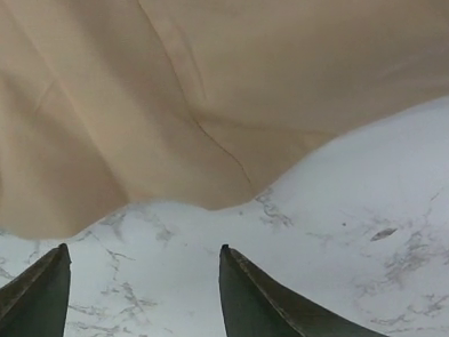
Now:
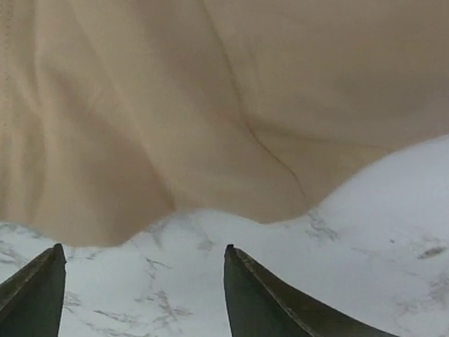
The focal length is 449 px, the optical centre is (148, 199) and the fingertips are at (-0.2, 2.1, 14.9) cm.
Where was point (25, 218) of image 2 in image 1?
out of view
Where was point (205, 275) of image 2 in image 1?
[166, 266]
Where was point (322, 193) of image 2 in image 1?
[268, 179]
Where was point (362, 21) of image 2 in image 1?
[290, 14]
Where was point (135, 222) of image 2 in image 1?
[92, 215]
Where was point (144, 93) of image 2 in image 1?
[89, 90]
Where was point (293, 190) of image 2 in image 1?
[239, 177]
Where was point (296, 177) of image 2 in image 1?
[241, 165]
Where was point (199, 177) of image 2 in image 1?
[150, 169]
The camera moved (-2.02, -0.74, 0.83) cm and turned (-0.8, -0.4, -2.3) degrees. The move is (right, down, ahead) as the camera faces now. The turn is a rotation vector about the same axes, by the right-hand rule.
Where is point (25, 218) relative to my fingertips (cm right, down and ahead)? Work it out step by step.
Same point in image 1: out of view, so can't triangulate
Depth ≈ 22.1 cm
Right of the camera = (x − centre x) × depth / focal length = (25 − 148) × 22.1 / 449 = -6.1 cm
Down from the camera = (y − centre y) × depth / focal length = (218 − 199) × 22.1 / 449 = 0.9 cm
From the fingertips = (right, down, depth) − fingertips = (-6.1, 0.9, 22.1) − (-0.2, 2.1, 14.9) = (-5.9, -1.2, 7.2) cm
Between the fingers? no
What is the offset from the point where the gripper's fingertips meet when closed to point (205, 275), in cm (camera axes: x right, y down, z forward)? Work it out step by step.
Same point in image 1: (166, 266)
Lens distortion: small
Corrected for the turn = (166, 266) rotated by (0.8, 0.4, 2.3) degrees = (167, 260)
Parallax in x = 167 − 205 = -38 px
Pixels from centre = 167 − 148 = 19 px
Depth = (focal length × move right − pixels from centre × move ahead) / parallax = (449 × (-2.02) − 19 × 0.83) / (-38) = (-906.98 − 15.77) / (-38) = -922.75 / (-38) = 24.3 cm
Right of the camera = (x − centre x) × depth / focal length = (205 − 148) × 24.3 / 449 = 3.1 cm
Down from the camera = (y − centre y) × depth / focal length = (275 − 199) × 24.3 / 449 = 4.1 cm
From the fingertips = (right, down, depth) − fingertips = (3.1, 4.1, 24.3) − (-0.2, 2.1, 14.9) = (3.3, 2.0, 9.4) cm
Between the fingers? no
